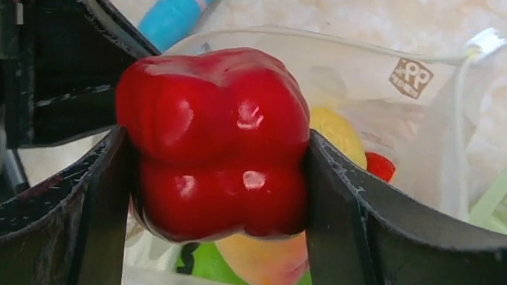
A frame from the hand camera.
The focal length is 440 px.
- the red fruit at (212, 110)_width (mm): 49
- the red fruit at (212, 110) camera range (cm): 11.8
